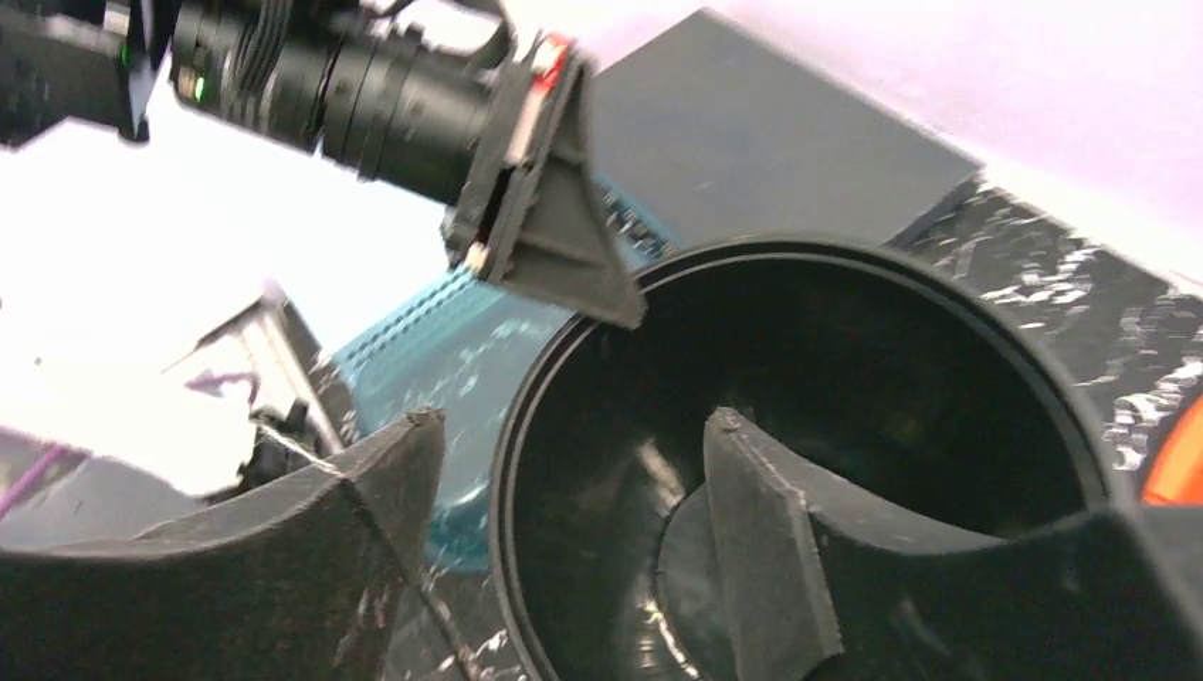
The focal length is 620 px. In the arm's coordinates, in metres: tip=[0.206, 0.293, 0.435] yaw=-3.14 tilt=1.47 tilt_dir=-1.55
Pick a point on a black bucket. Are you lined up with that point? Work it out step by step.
Black bucket: at (816, 334)
Spot straight below the gripper: (678, 609)
Offset right in the image: about 0.089 m
Offset up in the image: about 0.109 m
Image right, in the arm's axes = (cos(yaw), sin(yaw)) = (cos(-3.14), sin(-3.14)) = (-1.000, -0.002)
Image up, in the arm's axes = (-sin(yaw), cos(yaw)) = (0.002, -1.000)
Move = offset right * image right + offset up * image up = 0.089 * (-1.000, -0.002) + 0.109 * (0.002, -1.000) = (-0.089, -0.109) m
New position = tip + move = (0.206, 0.293) + (-0.089, -0.109) = (0.117, 0.184) m
Length of the move = sqrt((-0.089)^2 + (-0.109)^2) = 0.141 m
Lined up (within 0.02 m)? 0.141 >= 0.02, so no
